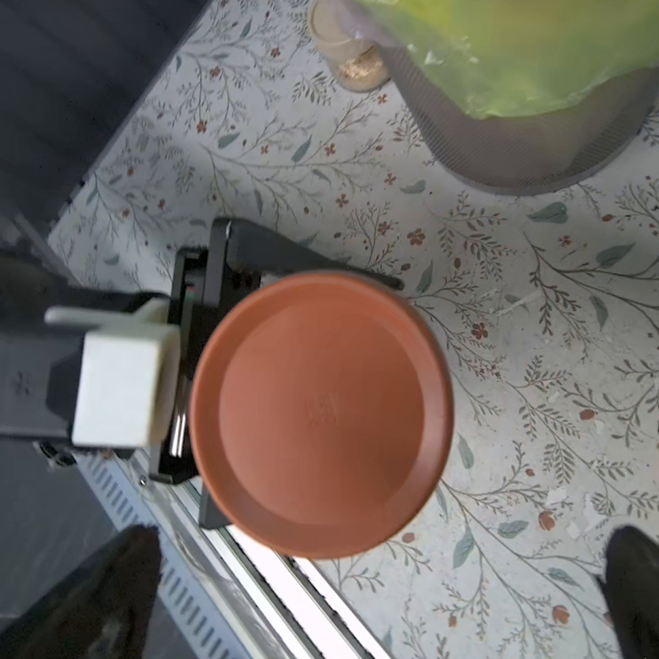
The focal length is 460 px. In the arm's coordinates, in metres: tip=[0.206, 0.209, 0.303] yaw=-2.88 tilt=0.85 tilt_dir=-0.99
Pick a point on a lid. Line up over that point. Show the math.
Lid: at (321, 380)
Where the gripper would land: (513, 488)
Gap right in the picture ~ -0.029 m
Gap up in the picture ~ 0.038 m
Picture right, in the arm's axes = (cos(yaw), sin(yaw)) = (cos(-2.88), sin(-2.88)) = (-0.966, -0.259)
Picture up, in the arm's axes = (-sin(yaw), cos(yaw)) = (0.259, -0.966)
Move = gap right * picture right + gap up * picture up = -0.029 * (-0.966, -0.259) + 0.038 * (0.259, -0.966) = (0.038, -0.029) m
Target = tip + move = (0.206, 0.209) + (0.038, -0.029) = (0.244, 0.180) m
Length of the move = sqrt(0.038**2 + (-0.029)**2) = 0.048 m
Lined up to begin with (within 0.02 m)? 0.048 >= 0.02, so no
